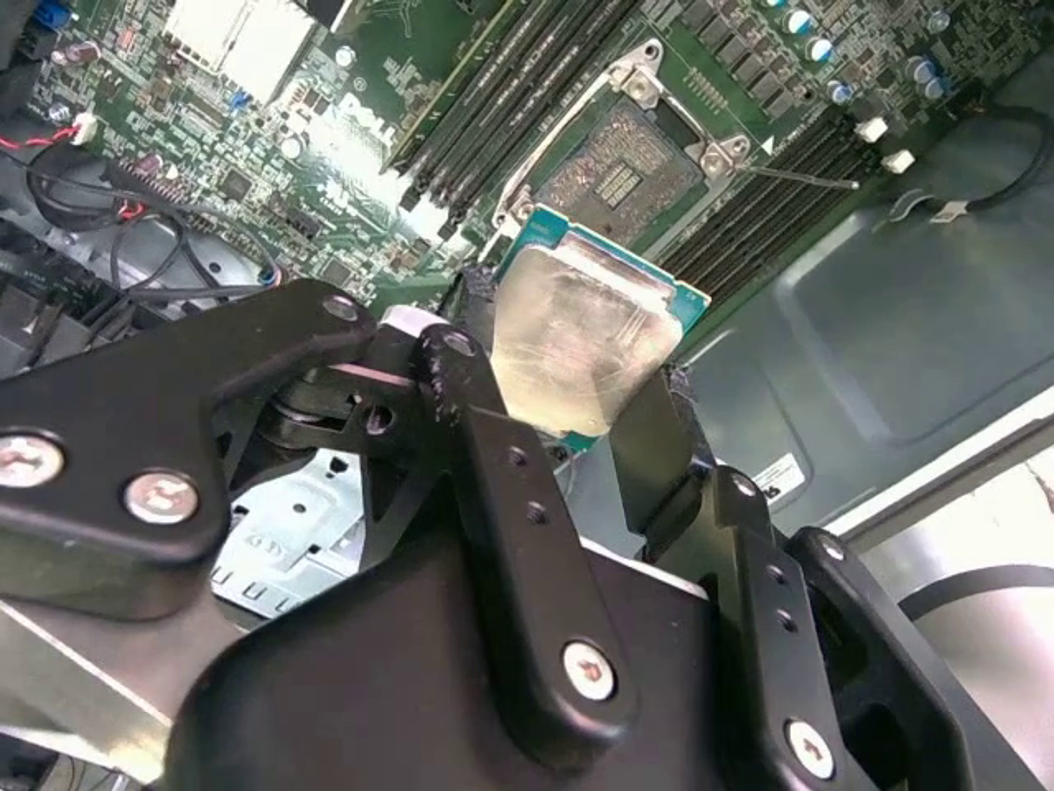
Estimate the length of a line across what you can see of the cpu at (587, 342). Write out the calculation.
Actual size ≈ 4.0 cm
Edge pixels: (495, 290), (646, 376)
Apparent size = √((646 − 495)² + (376 − 290)²) = 174 px
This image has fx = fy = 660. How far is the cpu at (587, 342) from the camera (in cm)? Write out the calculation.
Depth = focal length × actual size / apparent size = 660 × 4.0 / 174 = 15.2 cm
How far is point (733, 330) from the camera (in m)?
0.325
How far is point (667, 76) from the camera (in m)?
0.266
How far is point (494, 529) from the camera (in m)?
0.073
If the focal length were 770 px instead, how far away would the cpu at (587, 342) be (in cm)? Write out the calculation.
Depth = focal length × actual size / apparent size = 770 × 4.0 / 174 = 17.7 cm
